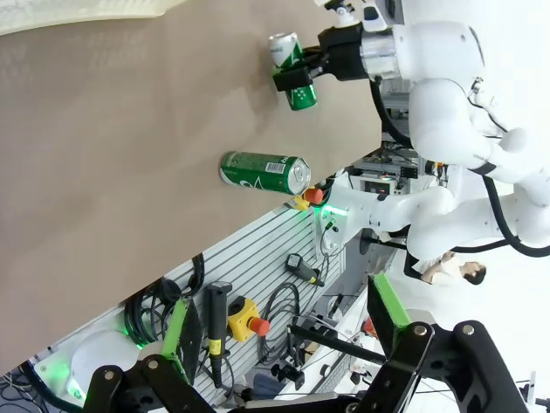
Question: So is the surface at (x=364, y=238) further from the camera than 100 cm, would you say? Return a boolean.
Answer: True

Question: What's the camera depth reading for the surface at (x=427, y=12) in cm? Roughly is fine. Answer in a sentence.
Answer: The z-distance from the camera to the surface at (x=427, y=12) is 326 cm.

Question: Do you think the surface at (x=95, y=126) or the surface at (x=268, y=319) is closer to the camera? Answer in a sentence.
Answer: In this photo, of the surface at (x=95, y=126) and the surface at (x=268, y=319), the one closer to the camera is the surface at (x=95, y=126).

Question: Is it the surface at (x=469, y=22) or the surface at (x=312, y=362) that's farther from the camera? Answer in a sentence.
Answer: In this photo, of the surface at (x=469, y=22) and the surface at (x=312, y=362), the more distant one is the surface at (x=469, y=22).

Question: What's the z-distance of the surface at (x=296, y=167) from the camera in cm? Roughly is fine. Answer in a sentence.
Answer: From the viewpoint of this photo, the surface at (x=296, y=167) is 41 cm away.

Question: What's the distance between the surface at (x=95, y=126) and the surface at (x=296, y=167) in cm? Roughly is fine. Answer in a sentence.
Answer: Taking depth into account, the surface at (x=95, y=126) and the surface at (x=296, y=167) are 25 cm apart.

Question: how far is the surface at (x=427, y=12) from the surface at (x=469, y=22) in real life
(in cm) Roughly is fine. Answer in a sentence.
Answer: As the crow flies, the surface at (x=469, y=22) to the surface at (x=427, y=12) is 58 cm.

